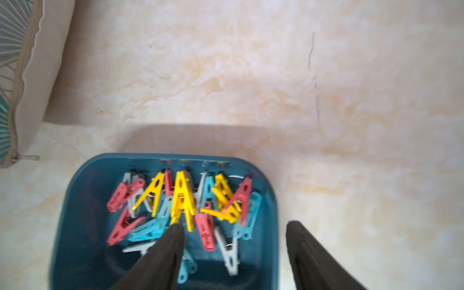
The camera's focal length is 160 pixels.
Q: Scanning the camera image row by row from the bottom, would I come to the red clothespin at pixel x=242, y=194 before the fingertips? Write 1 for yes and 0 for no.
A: 0.
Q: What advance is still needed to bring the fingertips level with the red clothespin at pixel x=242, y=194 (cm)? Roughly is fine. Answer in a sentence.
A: Counting only the direction the gripper points, the red clothespin at pixel x=242, y=194 is ahead of the jaw tips by 10 centimetres.
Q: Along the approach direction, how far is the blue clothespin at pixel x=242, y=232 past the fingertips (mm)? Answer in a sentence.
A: The blue clothespin at pixel x=242, y=232 lies ahead of the gripper tips, along the gripper axis, by 78 millimetres.
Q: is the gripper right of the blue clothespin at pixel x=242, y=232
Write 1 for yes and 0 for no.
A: 0
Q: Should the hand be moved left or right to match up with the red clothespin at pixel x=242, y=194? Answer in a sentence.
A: To bring the tool in line with the red clothespin at pixel x=242, y=194, nudge it right.
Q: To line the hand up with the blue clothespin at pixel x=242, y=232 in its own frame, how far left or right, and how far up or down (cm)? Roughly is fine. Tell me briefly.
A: You'd move 1 centimetre right and 10 centimetres down.
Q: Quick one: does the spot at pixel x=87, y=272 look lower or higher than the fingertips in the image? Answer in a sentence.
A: In the image, the spot at pixel x=87, y=272 appears lower than the fingertips.
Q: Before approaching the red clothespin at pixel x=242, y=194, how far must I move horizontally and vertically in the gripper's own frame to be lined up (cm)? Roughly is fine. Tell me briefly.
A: You'd move 1 centimetre right and 6 centimetres down.
